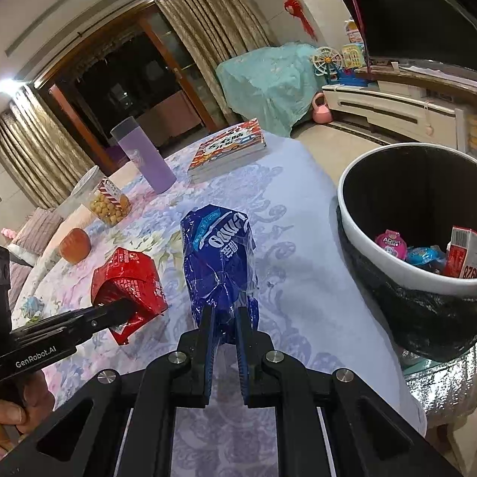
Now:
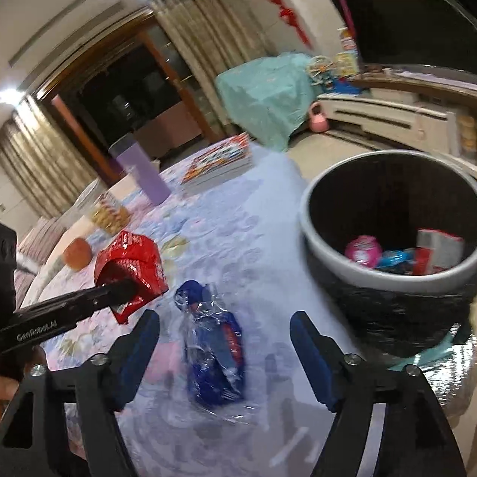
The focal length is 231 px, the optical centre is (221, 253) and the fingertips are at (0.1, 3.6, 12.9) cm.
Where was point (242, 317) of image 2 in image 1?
[276, 322]
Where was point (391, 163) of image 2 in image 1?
[423, 156]
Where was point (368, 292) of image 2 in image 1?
[418, 295]
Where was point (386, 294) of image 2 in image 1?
[437, 298]
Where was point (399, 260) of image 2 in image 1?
[429, 258]
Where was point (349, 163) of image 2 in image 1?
[379, 153]
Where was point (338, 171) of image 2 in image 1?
[368, 161]
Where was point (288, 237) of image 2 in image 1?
[320, 229]
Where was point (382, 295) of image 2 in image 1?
[433, 299]
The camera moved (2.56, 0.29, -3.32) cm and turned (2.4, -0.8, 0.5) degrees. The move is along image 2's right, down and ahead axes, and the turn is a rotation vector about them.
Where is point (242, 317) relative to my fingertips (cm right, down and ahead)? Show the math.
Match in image 1: (276, 322)
Lens distortion: small
With the camera's turn undone = (276, 322) rotated by (-2.4, 0.8, -0.5) degrees = (281, 332)
Shift in x = 281 - 242 = 39 px
Pixels from centre = 281 - 221 = 60 px
Depth = (focal length * move right - pixels from centre * move ahead) / shift = (231 * 2.56 - 60 * (-3.32)) / 39 = (591.36 - (-199.2)) / 39 = 790.56 / 39 = 20.3 cm
Right of the camera: about 1.8 cm
Down from the camera: about 5.8 cm
From the fingertips = (right, down, depth) - fingertips = (1.8, 5.8, 20.3) - (0.1, 3.6, 12.9) = (1.7, 2.2, 7.4) cm
Would closing now pinch that exact spot? no
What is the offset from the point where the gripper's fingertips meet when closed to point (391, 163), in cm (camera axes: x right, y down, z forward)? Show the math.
Match in image 1: (423, 156)
Lens distortion: too large to triangulate
Depth: about 21.2 cm
Right of the camera: about 21.0 cm
Down from the camera: about -11.2 cm
From the fingertips = (right, down, depth) - fingertips = (21.0, -11.2, 21.2) - (0.1, 3.6, 12.9) = (20.9, -14.8, 8.3) cm
Would closing now pinch that exact spot? no
